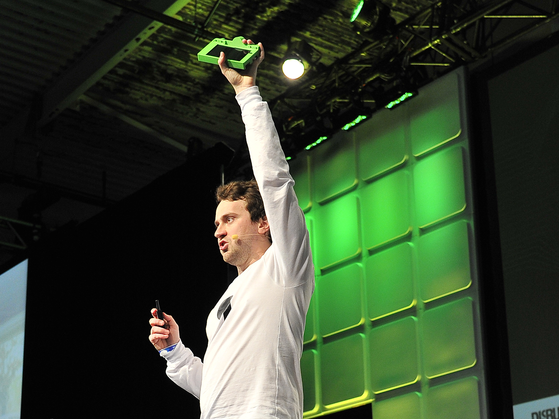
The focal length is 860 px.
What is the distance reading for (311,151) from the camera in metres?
6.67

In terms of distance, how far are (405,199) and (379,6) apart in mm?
1262

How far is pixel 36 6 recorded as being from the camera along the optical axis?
19.2 ft

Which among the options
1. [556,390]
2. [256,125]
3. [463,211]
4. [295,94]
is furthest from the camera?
[295,94]

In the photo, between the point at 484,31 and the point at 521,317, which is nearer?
the point at 521,317

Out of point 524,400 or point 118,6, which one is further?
point 118,6

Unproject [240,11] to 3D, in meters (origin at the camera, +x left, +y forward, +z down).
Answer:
(0.27, 5.95, -1.37)

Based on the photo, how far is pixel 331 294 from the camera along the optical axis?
620cm

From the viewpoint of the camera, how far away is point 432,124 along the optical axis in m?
5.67

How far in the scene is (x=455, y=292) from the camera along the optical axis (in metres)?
5.27

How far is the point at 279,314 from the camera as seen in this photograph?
78.7 inches

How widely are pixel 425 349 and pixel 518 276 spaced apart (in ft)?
3.02

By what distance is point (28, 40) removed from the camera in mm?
6199

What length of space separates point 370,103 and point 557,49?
2.39 m

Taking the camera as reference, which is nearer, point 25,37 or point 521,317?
point 521,317

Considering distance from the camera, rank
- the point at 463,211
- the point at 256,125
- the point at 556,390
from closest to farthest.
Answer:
the point at 256,125 → the point at 556,390 → the point at 463,211

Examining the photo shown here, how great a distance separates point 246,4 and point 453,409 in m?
2.97

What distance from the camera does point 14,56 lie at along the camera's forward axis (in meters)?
6.37

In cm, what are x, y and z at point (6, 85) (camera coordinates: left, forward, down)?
(213, 667, -97)

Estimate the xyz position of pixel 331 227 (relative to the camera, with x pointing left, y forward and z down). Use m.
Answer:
(-0.38, 6.32, 0.13)

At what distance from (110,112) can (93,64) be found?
82cm

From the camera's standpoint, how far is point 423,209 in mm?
5589

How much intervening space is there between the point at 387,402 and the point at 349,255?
1.08 metres
